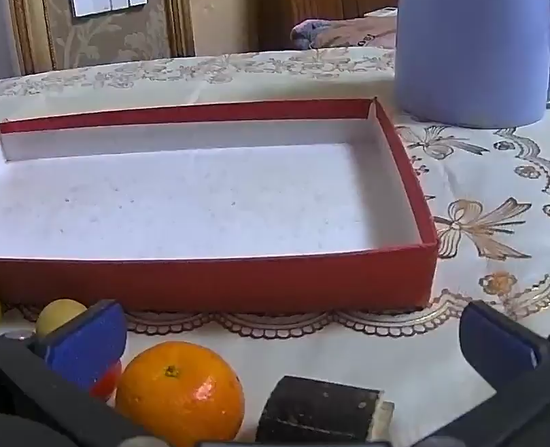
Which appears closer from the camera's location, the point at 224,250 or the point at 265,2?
the point at 224,250

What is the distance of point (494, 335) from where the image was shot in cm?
10.8

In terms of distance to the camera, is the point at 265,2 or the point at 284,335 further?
the point at 265,2

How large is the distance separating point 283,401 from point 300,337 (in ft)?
0.213

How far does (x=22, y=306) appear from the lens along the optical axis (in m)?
0.227

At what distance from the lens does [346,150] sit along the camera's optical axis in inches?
13.93

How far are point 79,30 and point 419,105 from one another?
0.810 m

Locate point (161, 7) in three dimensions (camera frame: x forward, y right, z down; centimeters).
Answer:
(104.8, -26.0, -48.1)

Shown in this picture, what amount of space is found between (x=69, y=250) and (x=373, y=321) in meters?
0.171

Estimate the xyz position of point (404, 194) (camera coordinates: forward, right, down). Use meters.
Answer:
(0.264, 0.069, -0.015)

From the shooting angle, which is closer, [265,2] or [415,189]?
[415,189]

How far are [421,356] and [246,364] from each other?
0.226 feet

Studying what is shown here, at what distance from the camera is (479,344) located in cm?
11.6

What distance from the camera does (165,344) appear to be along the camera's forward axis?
16.6 centimetres

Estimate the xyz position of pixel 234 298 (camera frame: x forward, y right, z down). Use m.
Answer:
(0.212, -0.017, 0.032)

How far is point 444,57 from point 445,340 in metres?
0.271

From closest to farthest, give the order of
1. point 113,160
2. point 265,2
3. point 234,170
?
1. point 234,170
2. point 113,160
3. point 265,2

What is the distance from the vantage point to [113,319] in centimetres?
12.5

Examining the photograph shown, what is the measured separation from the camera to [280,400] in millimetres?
143

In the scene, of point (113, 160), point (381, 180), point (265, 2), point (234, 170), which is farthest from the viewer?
point (265, 2)

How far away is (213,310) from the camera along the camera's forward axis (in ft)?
0.713

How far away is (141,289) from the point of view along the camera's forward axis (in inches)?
8.28

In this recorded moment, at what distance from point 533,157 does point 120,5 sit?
36.64 inches
